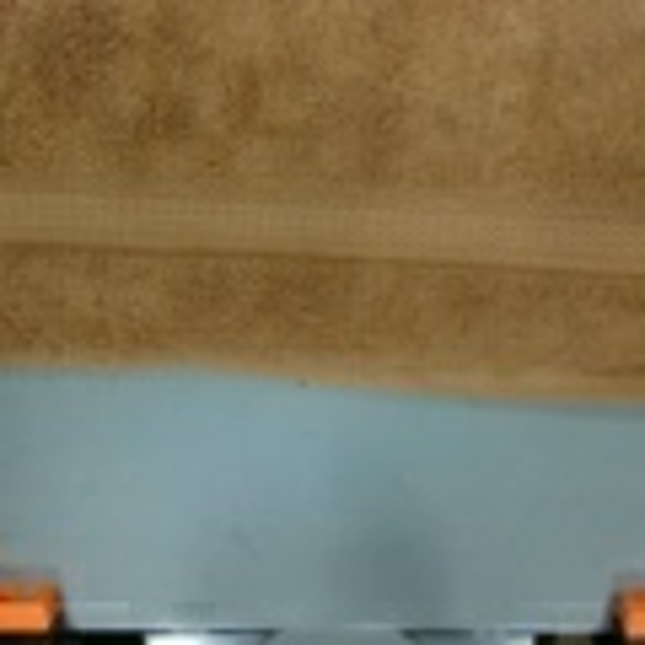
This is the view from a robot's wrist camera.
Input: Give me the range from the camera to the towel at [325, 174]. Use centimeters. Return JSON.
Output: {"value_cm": 30.1}
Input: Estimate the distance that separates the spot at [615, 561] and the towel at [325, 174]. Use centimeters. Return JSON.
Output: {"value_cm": 21.5}
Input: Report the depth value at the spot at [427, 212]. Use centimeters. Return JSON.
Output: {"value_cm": 30.6}
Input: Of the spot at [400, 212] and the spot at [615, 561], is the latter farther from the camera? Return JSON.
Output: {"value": true}
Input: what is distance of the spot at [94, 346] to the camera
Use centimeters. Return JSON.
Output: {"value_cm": 32.8}
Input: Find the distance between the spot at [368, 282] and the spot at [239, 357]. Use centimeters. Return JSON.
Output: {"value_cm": 6.1}
